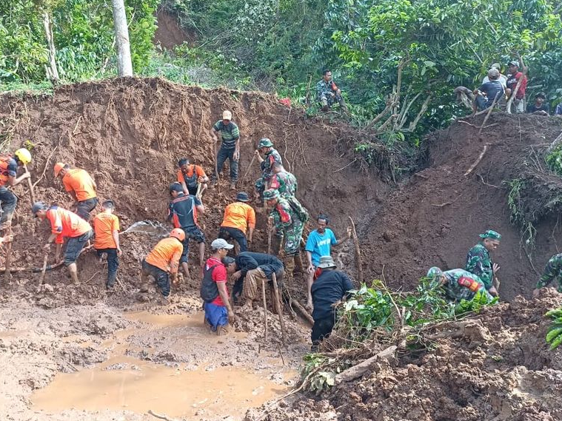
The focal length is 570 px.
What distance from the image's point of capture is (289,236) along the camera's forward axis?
9.46 metres

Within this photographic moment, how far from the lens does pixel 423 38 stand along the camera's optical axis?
12.2 meters

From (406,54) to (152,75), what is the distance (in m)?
6.14

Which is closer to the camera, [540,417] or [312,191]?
[540,417]

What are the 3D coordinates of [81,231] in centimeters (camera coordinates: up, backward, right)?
(-32, -866, -307)

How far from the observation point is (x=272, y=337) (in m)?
7.77

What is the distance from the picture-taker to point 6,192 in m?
9.16

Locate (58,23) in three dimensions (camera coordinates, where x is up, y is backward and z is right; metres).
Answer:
(4.68, -14.06, -5.57)

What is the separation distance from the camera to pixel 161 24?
18298mm

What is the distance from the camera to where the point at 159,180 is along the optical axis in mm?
10702

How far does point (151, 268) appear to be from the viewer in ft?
27.9

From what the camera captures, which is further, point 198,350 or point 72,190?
point 72,190

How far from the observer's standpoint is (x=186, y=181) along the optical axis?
1040cm

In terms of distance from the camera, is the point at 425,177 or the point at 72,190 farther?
the point at 425,177

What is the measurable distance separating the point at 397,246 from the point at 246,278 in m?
3.45

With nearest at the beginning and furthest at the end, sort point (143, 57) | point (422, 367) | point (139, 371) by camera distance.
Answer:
point (422, 367)
point (139, 371)
point (143, 57)

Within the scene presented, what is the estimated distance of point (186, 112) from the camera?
11.4 m

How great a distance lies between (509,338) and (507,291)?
461 centimetres

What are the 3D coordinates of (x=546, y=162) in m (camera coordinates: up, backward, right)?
(0.83, -10.16, 4.59)

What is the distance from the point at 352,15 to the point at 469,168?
608 centimetres

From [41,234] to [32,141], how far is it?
78.6 inches

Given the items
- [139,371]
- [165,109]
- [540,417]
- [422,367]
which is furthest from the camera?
[165,109]

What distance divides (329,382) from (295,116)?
7.52 metres
